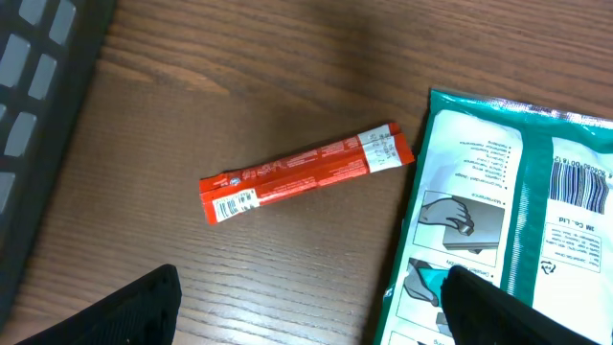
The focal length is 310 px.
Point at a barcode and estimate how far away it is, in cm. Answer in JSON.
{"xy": [579, 182], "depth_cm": 20.3}
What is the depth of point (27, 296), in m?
0.223
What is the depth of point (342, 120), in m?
0.241
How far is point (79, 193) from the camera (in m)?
0.230
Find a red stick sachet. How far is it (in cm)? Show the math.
Location: (306, 172)
Edge pixels: (202, 203), (406, 140)
Size in the image = √((406 − 202)² + (203 − 140)²) = 214 px
Real size ≈ 15.7 cm
Distance = focal length × real size ÷ size in the image = 310 × 15.7 ÷ 214 = 22.7 cm
